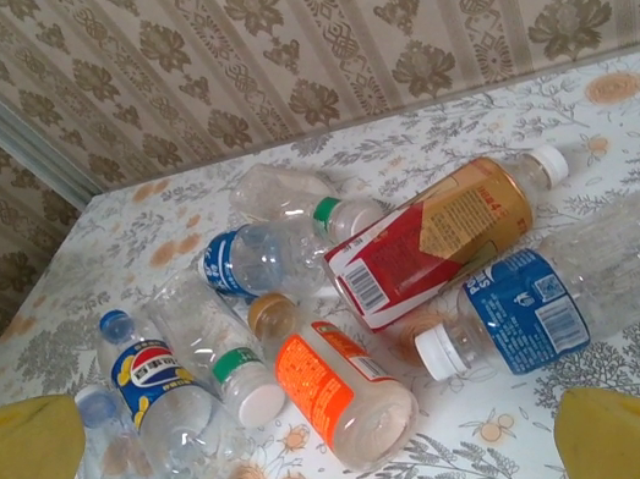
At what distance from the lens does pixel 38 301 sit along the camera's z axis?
2.228 feet

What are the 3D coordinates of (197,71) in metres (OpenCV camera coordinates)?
(-0.154, -0.212, 0.594)

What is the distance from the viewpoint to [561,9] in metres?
0.43

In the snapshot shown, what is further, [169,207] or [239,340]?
[169,207]

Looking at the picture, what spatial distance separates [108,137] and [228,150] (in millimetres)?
205

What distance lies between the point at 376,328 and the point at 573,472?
0.765ft

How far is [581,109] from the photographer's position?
1.321 feet

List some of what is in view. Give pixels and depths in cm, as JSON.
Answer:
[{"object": "red-label bottle", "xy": [432, 238], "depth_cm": 31.8}, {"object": "orange-label bottle", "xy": [340, 391], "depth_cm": 27.7}]

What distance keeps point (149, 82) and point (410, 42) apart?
34.7 centimetres

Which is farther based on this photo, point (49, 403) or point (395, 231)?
point (395, 231)

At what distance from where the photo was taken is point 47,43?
2.013 ft

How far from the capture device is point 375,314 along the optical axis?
31.7cm

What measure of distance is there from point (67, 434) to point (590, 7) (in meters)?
0.51

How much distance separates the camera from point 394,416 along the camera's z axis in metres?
0.28

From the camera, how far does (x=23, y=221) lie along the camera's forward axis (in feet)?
2.54

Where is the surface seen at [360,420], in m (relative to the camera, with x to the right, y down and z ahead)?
(0.023, 0.102, 0.270)

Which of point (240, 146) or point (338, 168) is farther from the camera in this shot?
point (240, 146)

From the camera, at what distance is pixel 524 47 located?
47.0cm
